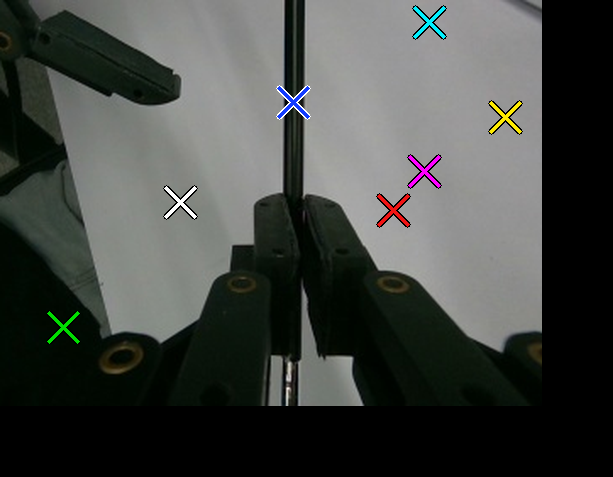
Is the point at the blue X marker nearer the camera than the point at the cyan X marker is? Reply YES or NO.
YES
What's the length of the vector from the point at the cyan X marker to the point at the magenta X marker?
Looks like 8.9 cm.
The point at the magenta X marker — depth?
About 19.2 cm from the camera.
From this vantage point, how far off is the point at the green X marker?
I'd estimate 28.7 cm.
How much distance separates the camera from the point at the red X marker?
Looks like 19.0 cm.
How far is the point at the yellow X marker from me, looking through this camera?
Its depth is about 19.1 cm.
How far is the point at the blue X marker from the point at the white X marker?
14.0 cm
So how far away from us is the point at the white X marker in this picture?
About 21.2 cm from the camera.
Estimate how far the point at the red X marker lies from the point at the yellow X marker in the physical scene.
Straight line: 7.5 cm.
